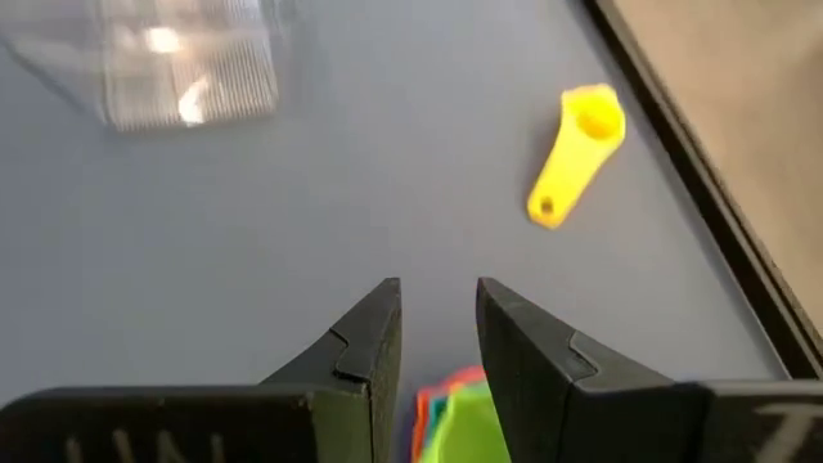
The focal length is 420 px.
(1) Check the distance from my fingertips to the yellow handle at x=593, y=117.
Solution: 295 mm
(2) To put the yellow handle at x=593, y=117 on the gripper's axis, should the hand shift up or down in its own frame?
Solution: up
